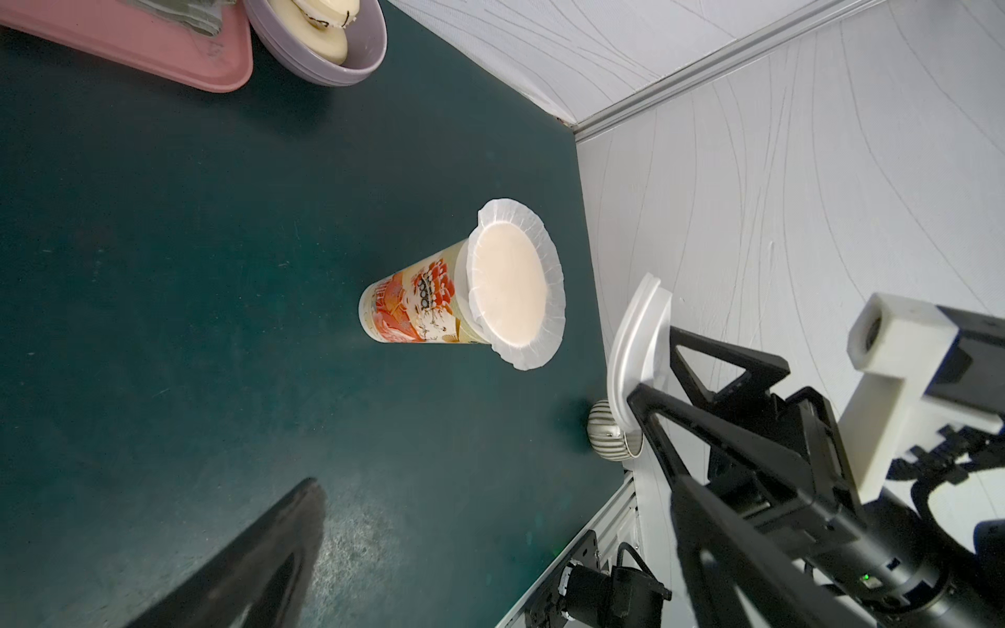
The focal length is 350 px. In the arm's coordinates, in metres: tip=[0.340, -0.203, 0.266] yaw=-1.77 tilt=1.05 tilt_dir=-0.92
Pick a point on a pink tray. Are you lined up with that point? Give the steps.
Pink tray: pixel (102, 27)
Going straight down, the gripper lands at: (235, 438)
Gap right in the picture ≈ -0.111 m
Gap up in the picture ≈ 0.244 m
Picture right, in the arm's axes = (cos(yaw), sin(yaw)) = (cos(-1.77), sin(-1.77)) = (-0.198, -0.980)
Picture up, in the arm's axes = (-sin(yaw), cos(yaw)) = (0.980, -0.198)
Move = gap right * picture right + gap up * picture up = -0.111 * (-0.198, -0.980) + 0.244 * (0.980, -0.198) = (0.261, 0.060) m
Target = tip + move = (0.340, -0.203) + (0.261, 0.060) = (0.601, -0.143) m
Distance to move = sqrt(0.261^2 + 0.060^2) = 0.268 m
Lined up (within 0.02 m)? 0.268 >= 0.02, so no
